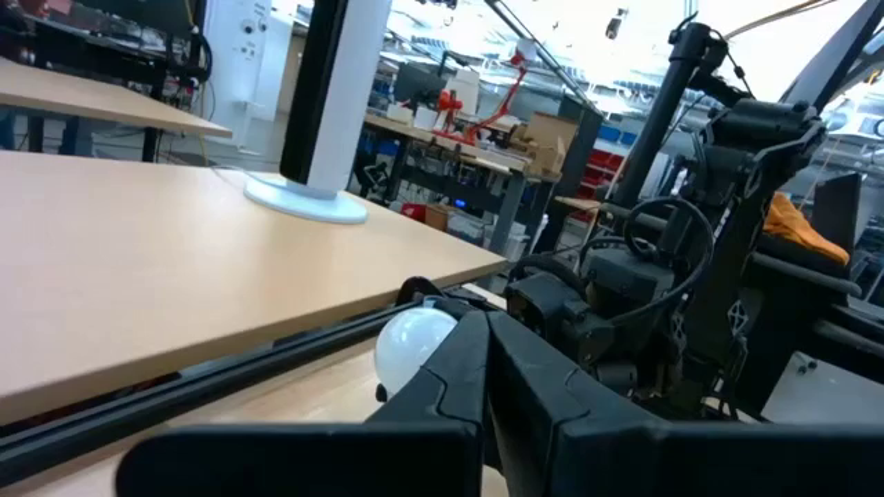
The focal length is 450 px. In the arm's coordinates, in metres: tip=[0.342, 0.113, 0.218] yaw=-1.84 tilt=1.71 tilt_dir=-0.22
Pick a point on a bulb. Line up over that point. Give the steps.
Bulb: pixel (412, 344)
Where the gripper would land: below the image
Error right in the image ≈ -0.009 m
Error up in the image ≈ 0.150 m
Image right, in the arm's axes = (cos(yaw), sin(yaw)) = (cos(-1.84), sin(-1.84)) = (-0.266, -0.964)
Image up, in the arm's axes = (-sin(yaw), cos(yaw)) = (0.964, -0.266)
Move = error right × image right + error up × image up = -0.009 × (-0.266, -0.964) + 0.150 × (0.964, -0.266) = (0.147, -0.031) m
Goal = tip + move = (0.342, 0.113) + (0.147, -0.031) = (0.489, 0.082) m
Length of the move = √(0.147² + (-0.031)²) = 0.150 m
Already lined up (within 0.02 m)? 0.150 ≥ 0.02, so no
